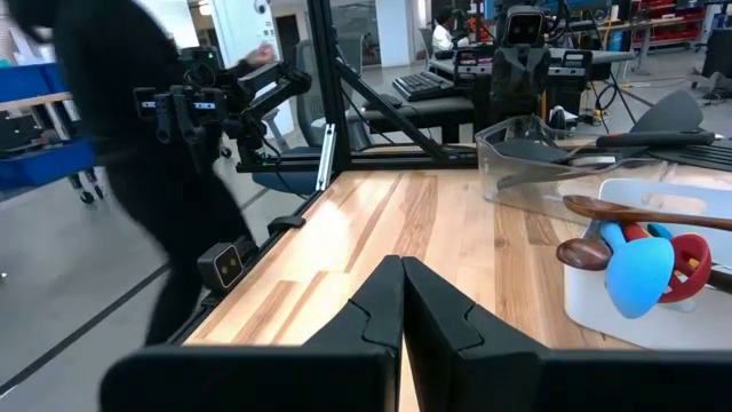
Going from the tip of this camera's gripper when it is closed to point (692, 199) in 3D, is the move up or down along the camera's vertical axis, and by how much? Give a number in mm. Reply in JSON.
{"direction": "up", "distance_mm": 27}

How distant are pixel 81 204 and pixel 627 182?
4.370m

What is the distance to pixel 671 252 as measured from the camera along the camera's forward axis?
23.3cm

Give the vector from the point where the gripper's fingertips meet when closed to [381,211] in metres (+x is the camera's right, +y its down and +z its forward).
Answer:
(0.015, -0.012, 0.528)

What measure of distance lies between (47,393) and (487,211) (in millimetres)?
1940

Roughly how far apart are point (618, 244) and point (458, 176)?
0.454 metres

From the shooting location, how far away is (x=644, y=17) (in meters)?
5.303

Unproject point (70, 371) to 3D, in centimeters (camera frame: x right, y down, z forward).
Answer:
(-130.4, 72.1, 162.5)

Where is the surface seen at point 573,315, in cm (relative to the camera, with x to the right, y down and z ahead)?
(20.0, 10.4, 35.6)

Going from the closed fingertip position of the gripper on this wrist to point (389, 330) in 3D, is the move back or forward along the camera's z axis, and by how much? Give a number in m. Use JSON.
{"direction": "back", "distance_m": 0.046}

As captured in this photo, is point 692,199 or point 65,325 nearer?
point 692,199

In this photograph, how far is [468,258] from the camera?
1.570ft

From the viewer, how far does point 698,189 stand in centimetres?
39.8

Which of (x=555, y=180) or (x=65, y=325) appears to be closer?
(x=555, y=180)

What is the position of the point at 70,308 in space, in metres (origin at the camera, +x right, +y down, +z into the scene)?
(-1.649, 0.561, 2.053)

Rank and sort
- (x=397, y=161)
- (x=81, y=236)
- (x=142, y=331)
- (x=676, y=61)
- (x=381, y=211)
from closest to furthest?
(x=381, y=211), (x=397, y=161), (x=142, y=331), (x=81, y=236), (x=676, y=61)

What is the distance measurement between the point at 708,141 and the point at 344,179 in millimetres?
581

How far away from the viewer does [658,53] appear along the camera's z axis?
18.525 ft

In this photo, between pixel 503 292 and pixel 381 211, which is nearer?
pixel 503 292

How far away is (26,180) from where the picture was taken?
9.131 feet

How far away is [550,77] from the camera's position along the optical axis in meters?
0.534

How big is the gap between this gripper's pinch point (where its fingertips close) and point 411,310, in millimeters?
24

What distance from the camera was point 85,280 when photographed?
90.61 inches

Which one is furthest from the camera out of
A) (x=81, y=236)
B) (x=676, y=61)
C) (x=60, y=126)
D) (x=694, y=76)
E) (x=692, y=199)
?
(x=676, y=61)

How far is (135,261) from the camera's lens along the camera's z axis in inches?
96.62

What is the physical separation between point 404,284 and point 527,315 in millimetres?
342

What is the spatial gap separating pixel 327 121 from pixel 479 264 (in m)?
0.486
